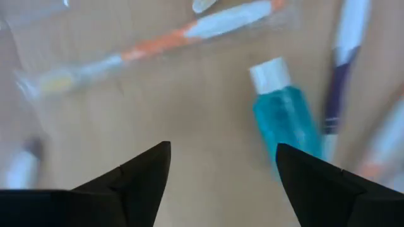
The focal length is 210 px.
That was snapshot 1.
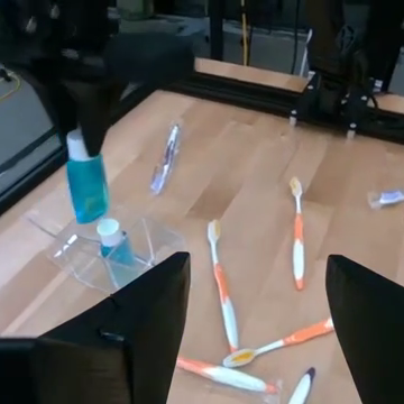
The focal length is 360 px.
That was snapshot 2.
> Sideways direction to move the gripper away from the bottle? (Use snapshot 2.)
Right
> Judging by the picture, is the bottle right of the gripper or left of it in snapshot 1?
Right
